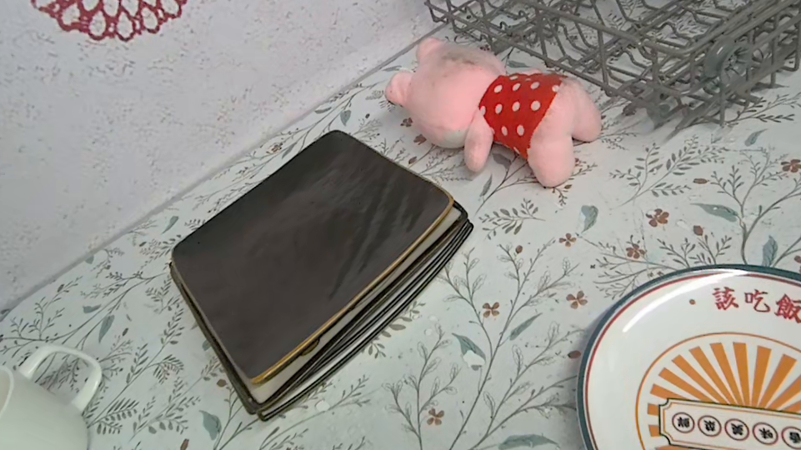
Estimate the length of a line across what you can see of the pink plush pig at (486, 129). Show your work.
Physical span ≈ 9.0 cm
Edges: (474, 170), (505, 72)
Span in pixels = sqrt((505 - 474)^2 + (170 - 72)^2) = 103 px
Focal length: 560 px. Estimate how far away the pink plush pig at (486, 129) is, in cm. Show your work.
Depth = focal length * physical span / span in pixels = 560 * 9.0 / 103 = 48.9 cm
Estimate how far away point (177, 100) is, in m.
0.706
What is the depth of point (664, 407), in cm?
32.2
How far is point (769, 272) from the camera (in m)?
0.345
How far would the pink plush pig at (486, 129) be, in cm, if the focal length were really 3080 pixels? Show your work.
Depth = focal length * physical span / span in pixels = 3080 * 9.0 / 103 = 269.1 cm
